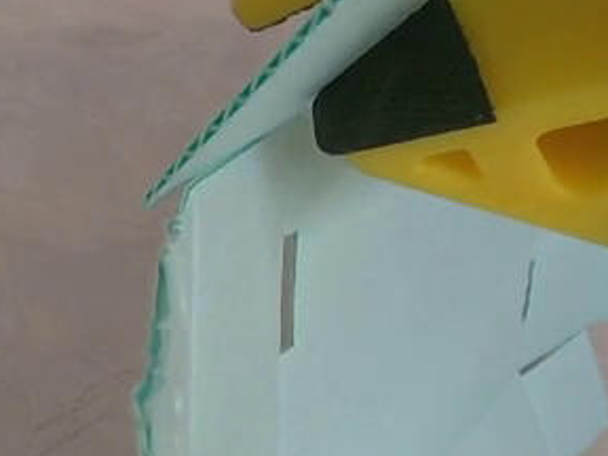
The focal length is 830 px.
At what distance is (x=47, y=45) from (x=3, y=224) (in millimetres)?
84

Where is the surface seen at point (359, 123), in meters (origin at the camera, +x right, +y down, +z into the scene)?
(0.006, -0.012, 0.100)

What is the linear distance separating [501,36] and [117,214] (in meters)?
0.186

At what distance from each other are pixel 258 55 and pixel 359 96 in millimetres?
251

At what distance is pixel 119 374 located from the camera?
227 mm

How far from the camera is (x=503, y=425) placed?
0.836 ft

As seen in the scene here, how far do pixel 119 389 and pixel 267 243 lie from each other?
0.435ft

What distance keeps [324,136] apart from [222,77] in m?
0.233

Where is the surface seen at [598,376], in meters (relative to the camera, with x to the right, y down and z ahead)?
(0.107, 0.055, 0.318)

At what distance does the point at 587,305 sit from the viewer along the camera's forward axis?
1.040 feet

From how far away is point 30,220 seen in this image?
9.63 inches

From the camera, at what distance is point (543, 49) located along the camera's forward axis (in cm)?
9.0

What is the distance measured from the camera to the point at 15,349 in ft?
0.710

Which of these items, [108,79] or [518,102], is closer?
[518,102]

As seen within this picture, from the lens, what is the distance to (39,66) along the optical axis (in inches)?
11.23

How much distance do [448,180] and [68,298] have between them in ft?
0.526

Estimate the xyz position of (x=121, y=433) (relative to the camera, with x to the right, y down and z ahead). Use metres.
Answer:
(-0.049, 0.056, 0.217)

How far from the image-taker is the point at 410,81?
9.8 centimetres

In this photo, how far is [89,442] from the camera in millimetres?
210
